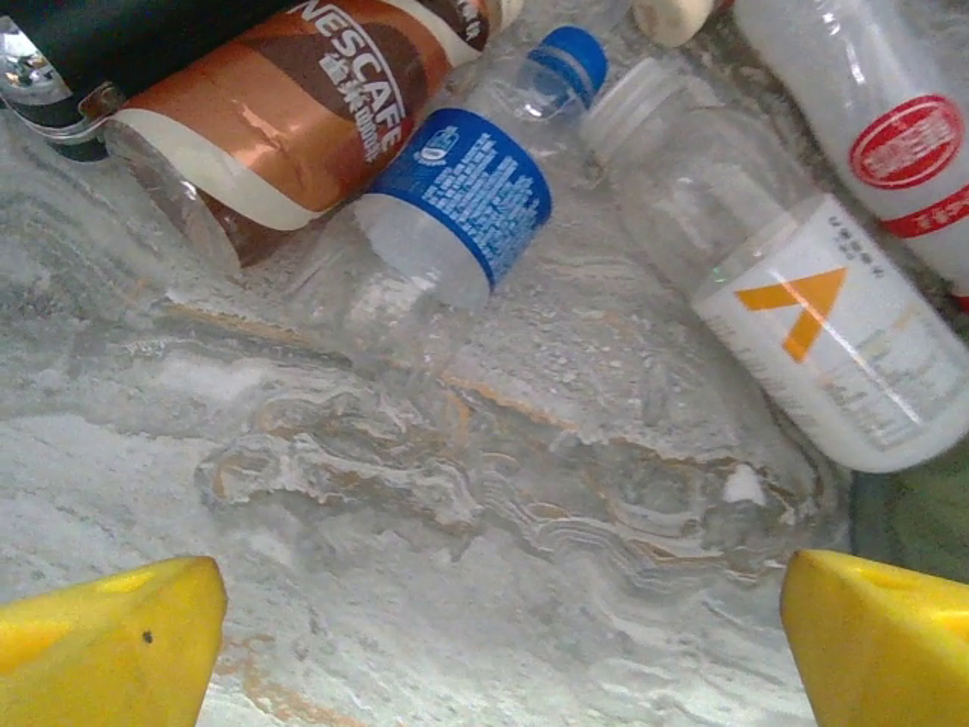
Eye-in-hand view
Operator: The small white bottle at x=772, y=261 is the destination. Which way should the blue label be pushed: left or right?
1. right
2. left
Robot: 1. right
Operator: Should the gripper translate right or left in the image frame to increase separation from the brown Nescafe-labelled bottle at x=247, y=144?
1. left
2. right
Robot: 2. right
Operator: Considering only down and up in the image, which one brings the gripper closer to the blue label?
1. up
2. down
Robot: 1. up
